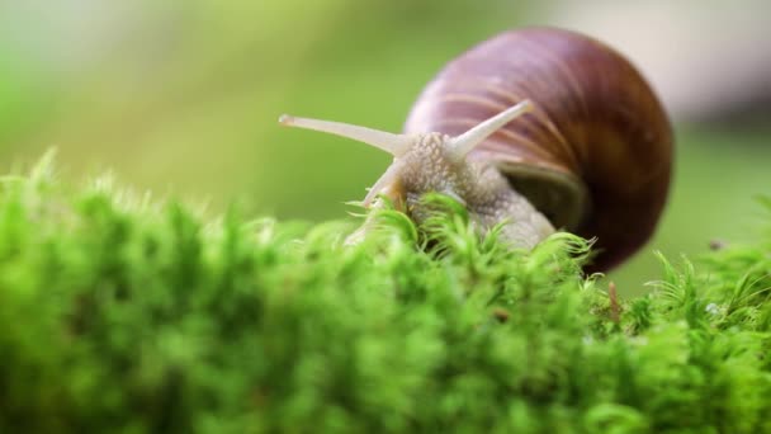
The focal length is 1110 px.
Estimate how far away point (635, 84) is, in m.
0.163
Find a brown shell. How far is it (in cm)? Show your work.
Pixel: (564, 132)
Opposite edges: (463, 53), (661, 208)
Apparent size = √((661 - 463)² + (208 - 53)²) = 251 px
Actual size ≈ 3.6 cm
Distance from the camera = focal length × actual size / apparent size = 1110 × 3.6 / 251 = 15.9 cm
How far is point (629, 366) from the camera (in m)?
0.095
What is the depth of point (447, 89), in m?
0.156
